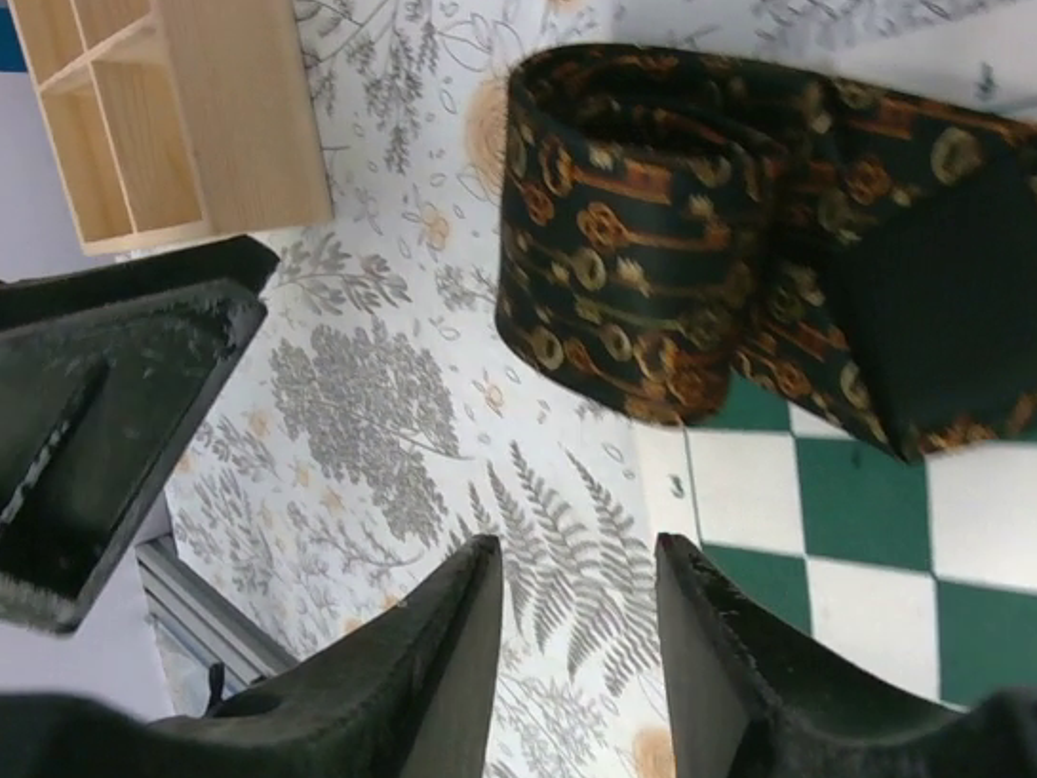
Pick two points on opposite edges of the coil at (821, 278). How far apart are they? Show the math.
Real size ~ 8.0 cm
Edges: (802, 407), (851, 78)
Size in the image = sqrt((851 - 802)**2 + (407 - 78)**2) = 333 px
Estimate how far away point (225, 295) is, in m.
0.185
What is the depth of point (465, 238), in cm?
30.0
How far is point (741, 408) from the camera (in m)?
0.240
